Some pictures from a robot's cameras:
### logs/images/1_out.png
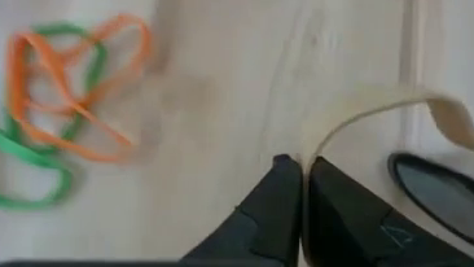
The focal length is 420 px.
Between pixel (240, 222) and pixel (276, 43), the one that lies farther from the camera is pixel (276, 43).
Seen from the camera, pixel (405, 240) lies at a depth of 63 millimetres.
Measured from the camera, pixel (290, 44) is 184 millimetres away.
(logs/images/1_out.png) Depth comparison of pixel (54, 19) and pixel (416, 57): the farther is pixel (54, 19).
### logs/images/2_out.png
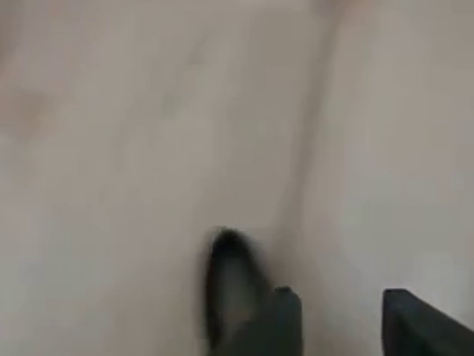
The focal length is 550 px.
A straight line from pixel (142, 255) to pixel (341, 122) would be 73 millimetres long.
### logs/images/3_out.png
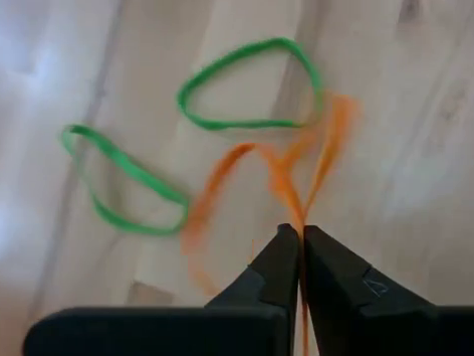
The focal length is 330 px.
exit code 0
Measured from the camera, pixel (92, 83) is 177 millimetres away.
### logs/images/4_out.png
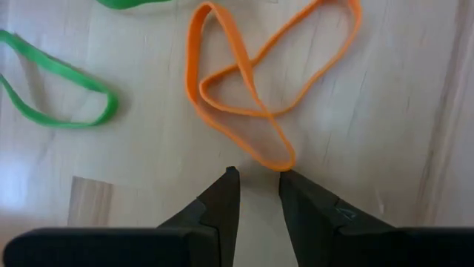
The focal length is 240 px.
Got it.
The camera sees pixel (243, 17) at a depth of 105 millimetres.
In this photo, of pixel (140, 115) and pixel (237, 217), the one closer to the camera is pixel (237, 217).
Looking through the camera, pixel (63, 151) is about 119 millimetres away.
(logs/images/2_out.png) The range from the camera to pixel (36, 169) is 178 millimetres.
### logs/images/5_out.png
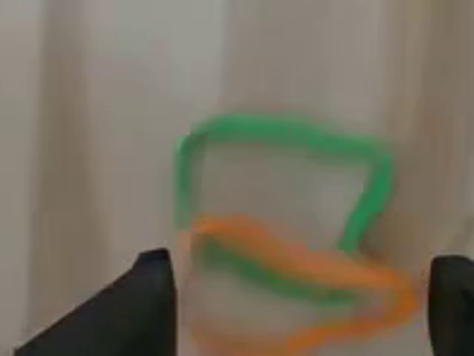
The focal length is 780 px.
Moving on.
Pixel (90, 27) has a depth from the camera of 194 millimetres.
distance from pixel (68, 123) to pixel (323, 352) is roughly 96 millimetres
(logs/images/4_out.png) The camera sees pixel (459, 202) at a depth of 102 millimetres.
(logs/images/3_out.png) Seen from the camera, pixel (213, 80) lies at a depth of 162 millimetres.
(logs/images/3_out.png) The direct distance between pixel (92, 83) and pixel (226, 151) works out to 80 millimetres.
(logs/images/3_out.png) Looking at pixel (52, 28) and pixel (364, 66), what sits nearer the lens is pixel (364, 66).
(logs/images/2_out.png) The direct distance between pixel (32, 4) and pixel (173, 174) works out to 79 millimetres.
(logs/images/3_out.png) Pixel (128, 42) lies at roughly 173 millimetres from the camera.
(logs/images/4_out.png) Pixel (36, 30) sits 115 millimetres from the camera.
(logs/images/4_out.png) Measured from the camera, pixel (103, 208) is 119 millimetres away.
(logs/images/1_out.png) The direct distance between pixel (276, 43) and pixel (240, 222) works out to 129 millimetres.
